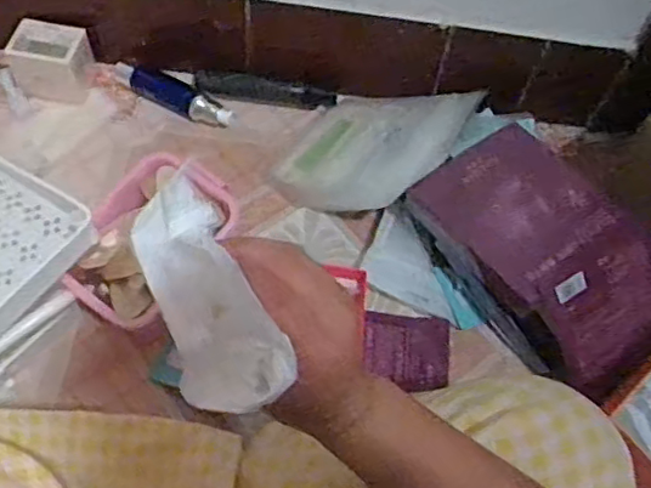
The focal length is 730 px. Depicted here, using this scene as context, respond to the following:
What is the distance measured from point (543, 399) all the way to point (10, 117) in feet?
2.16

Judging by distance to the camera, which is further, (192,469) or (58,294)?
(58,294)

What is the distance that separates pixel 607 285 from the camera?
2.188 ft

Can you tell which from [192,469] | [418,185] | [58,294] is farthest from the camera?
[418,185]

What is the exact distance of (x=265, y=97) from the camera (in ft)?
2.82

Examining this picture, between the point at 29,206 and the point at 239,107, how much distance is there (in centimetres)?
28.2

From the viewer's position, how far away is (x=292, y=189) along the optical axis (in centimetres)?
79.9

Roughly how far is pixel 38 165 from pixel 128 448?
15.05 inches

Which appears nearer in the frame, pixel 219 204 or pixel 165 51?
pixel 219 204

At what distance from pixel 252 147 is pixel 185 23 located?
0.16m

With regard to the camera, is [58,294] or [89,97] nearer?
[58,294]

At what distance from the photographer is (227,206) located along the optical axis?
687 millimetres

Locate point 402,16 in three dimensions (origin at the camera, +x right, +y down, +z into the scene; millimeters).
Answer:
(86, -253, 809)

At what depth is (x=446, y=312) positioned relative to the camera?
2.418 ft

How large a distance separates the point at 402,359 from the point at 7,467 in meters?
0.38

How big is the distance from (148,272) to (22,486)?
23.9 cm

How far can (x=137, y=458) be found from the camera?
1.830ft

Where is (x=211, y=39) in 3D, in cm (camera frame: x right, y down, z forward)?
(-13.1, -23.6, 83.2)

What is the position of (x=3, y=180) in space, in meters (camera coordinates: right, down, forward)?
(-0.310, -0.061, 0.690)

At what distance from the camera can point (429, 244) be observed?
0.75 m

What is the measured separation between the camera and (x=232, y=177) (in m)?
0.82

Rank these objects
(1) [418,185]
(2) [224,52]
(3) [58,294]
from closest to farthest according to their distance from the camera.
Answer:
(3) [58,294], (1) [418,185], (2) [224,52]

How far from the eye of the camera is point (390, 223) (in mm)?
764
